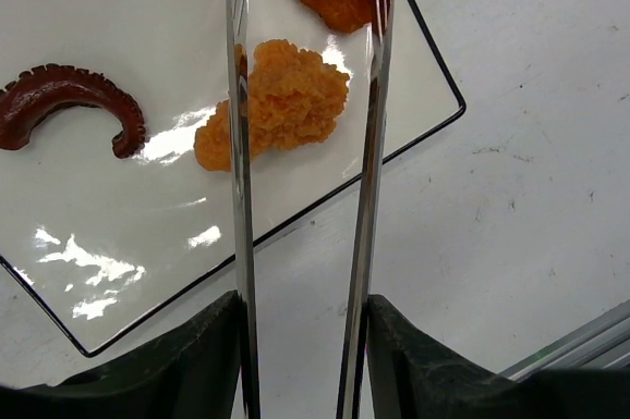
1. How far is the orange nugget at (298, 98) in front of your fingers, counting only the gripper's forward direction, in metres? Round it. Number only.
0.06
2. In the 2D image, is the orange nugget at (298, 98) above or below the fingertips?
Above.
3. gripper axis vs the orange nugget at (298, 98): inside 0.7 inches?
No.
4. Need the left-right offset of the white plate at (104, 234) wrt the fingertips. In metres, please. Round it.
left: 0.10
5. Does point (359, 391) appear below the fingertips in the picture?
Yes.
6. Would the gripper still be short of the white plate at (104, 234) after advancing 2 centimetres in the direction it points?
Yes.
